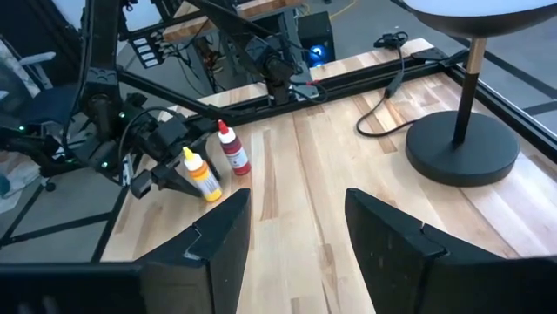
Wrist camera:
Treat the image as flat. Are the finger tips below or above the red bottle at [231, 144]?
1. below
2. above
1. below
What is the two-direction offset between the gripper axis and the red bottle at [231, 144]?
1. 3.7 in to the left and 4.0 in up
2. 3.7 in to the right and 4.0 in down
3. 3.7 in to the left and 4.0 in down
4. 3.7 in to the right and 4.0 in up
3. 3.7 in to the left and 4.0 in down
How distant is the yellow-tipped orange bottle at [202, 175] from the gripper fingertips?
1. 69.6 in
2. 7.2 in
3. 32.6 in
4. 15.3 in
4. 15.3 in
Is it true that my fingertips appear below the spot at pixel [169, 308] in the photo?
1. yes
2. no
2. no
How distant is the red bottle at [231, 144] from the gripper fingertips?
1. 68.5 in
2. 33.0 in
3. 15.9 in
3. 15.9 in
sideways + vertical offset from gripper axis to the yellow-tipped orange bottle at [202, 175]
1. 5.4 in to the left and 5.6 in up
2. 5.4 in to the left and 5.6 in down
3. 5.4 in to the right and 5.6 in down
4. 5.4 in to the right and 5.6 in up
2. 5.4 in to the left and 5.6 in down
